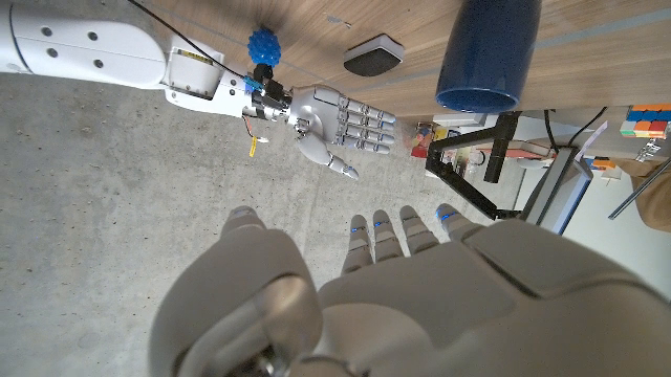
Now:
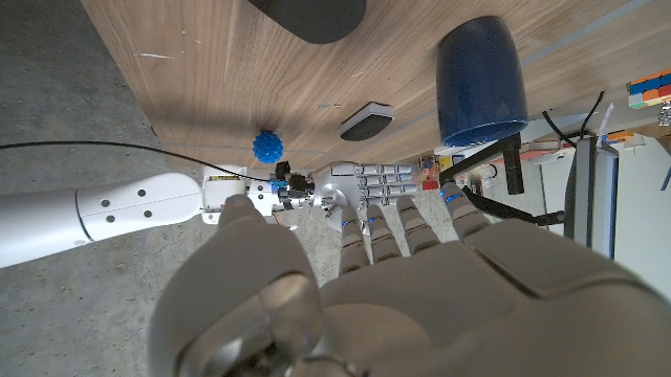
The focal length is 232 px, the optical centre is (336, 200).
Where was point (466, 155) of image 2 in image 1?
[461, 132]
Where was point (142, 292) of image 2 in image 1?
[107, 163]
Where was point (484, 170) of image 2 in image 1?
[474, 155]
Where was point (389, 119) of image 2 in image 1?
[397, 61]
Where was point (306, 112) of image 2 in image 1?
[313, 20]
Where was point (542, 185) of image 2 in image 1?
[519, 187]
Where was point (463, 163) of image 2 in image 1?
[456, 139]
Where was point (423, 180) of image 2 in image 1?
[413, 145]
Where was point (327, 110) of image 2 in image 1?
[336, 26]
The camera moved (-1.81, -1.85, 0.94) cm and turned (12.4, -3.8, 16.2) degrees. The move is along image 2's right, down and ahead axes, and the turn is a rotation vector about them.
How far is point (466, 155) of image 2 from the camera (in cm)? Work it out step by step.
In image 1: (461, 132)
Lens distortion: small
Without the rotation = (461, 132) rotated by (-12.4, 3.8, -16.2) degrees = (457, 149)
Parallax in x = 457 − 466 = -9 px, too small to triangulate
Depth ≈ 92.0 cm
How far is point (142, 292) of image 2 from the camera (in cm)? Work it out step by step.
In image 1: (107, 163)
Lens distortion: small, but non-square pixels can throw off triangulation
Depth ≈ 63.7 cm
